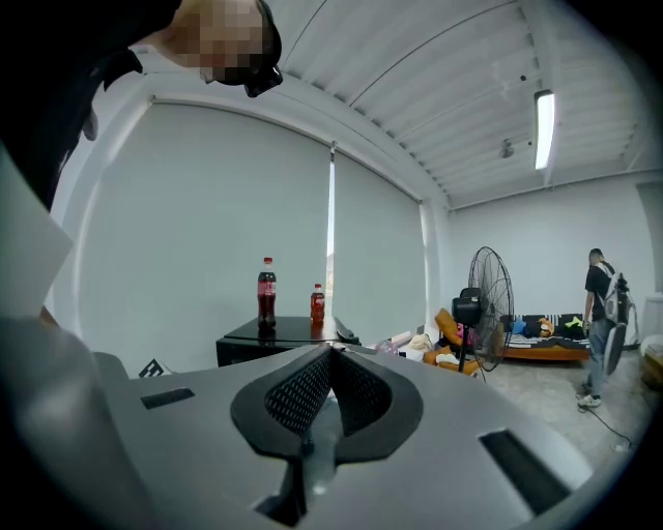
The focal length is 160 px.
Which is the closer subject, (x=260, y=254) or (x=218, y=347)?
(x=218, y=347)

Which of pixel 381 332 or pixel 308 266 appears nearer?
pixel 308 266

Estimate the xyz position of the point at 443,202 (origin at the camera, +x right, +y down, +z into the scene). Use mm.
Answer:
(1970, -1156, 2345)

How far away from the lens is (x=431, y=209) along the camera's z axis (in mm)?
2117

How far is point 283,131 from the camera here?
101.6 cm

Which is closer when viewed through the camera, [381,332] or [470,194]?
[381,332]

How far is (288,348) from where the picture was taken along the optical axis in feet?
1.143

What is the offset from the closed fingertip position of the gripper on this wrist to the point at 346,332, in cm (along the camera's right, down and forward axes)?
(4.5, 14.6, 34.1)

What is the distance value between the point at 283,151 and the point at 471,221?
3.267 metres

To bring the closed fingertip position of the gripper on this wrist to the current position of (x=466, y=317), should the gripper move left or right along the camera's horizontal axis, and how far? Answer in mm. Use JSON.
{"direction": "right", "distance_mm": 821}

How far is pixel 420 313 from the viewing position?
1959 mm

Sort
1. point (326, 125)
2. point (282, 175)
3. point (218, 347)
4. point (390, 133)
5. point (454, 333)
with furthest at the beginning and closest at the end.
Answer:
1. point (454, 333)
2. point (390, 133)
3. point (326, 125)
4. point (282, 175)
5. point (218, 347)

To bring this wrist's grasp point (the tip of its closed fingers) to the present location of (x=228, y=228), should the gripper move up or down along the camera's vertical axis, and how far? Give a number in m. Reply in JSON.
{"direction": "up", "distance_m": 0.279}

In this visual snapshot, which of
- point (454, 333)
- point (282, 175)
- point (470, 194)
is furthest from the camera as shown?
point (470, 194)

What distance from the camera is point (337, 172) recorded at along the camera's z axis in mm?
1306

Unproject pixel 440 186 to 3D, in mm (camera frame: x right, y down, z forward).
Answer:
(1871, -1402, 2248)

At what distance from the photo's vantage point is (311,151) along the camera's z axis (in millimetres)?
1161

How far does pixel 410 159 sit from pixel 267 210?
6.186 ft

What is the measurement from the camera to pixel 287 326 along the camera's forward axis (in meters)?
0.540

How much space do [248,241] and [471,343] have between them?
2.454 meters

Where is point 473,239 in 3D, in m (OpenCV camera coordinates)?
(2.583, -0.501, 2.291)

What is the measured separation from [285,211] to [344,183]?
67.0cm

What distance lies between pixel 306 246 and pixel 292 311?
1.481 ft

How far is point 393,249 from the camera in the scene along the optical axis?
1672 millimetres

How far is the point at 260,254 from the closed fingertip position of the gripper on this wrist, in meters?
0.925

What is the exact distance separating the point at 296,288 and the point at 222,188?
31.43 inches

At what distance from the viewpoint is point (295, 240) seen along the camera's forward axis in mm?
1047
